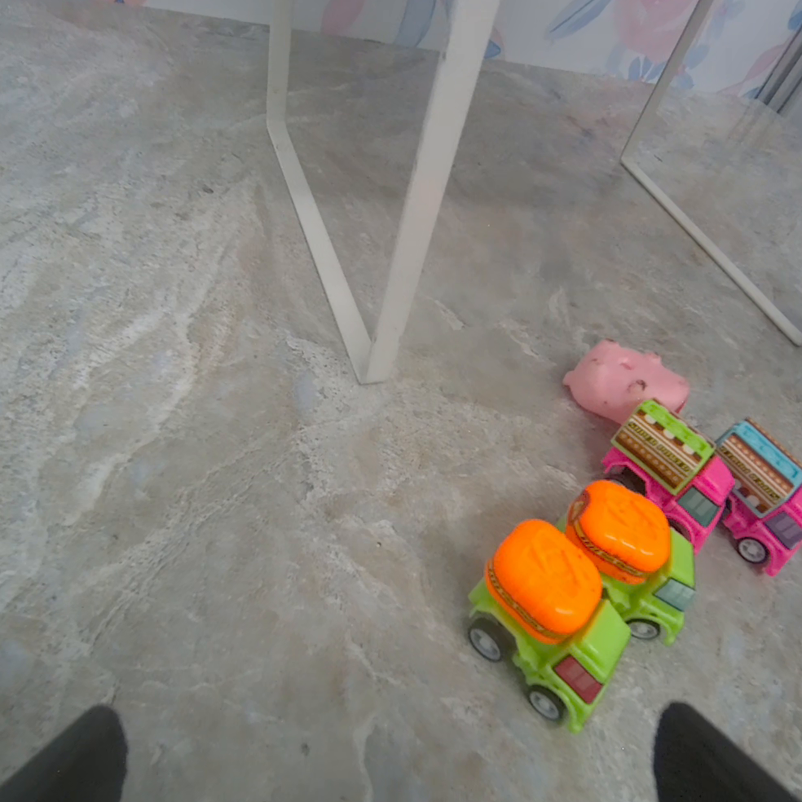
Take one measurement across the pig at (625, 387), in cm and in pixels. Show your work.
Real size ≈ 3.2 cm
Edges: (610, 422), (642, 352)
Size in the image = √((642 − 610)² + (422 − 352)²) = 77 px
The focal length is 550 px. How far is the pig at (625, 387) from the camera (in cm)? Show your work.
Depth = focal length × real size ÷ size in the image = 550 × 3.2 ÷ 77 = 22.9 cm
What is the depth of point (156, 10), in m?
0.404
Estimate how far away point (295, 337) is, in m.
0.235
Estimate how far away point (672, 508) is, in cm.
20.5
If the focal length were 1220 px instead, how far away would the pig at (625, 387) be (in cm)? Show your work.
Depth = focal length × real size ÷ size in the image = 1220 × 3.2 ÷ 77 = 50.7 cm
